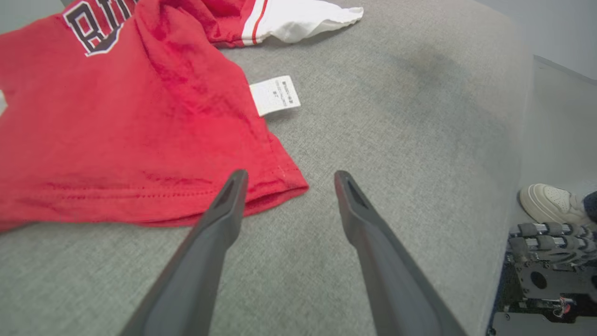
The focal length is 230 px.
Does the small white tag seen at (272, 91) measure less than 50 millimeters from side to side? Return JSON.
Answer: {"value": true}
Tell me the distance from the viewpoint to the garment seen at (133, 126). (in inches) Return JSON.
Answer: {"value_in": 5.4}
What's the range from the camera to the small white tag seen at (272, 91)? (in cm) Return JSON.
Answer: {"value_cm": 16.1}
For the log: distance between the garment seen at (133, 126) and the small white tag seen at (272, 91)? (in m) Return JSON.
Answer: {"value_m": 0.090}
